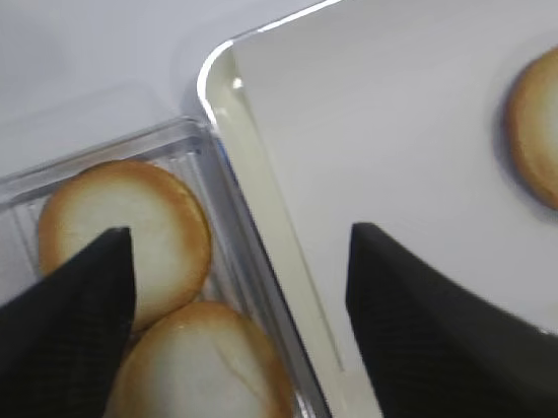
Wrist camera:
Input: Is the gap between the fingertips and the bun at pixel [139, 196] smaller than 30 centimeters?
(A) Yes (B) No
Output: (A) Yes
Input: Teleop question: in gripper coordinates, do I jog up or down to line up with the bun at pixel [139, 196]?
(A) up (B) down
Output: (B) down
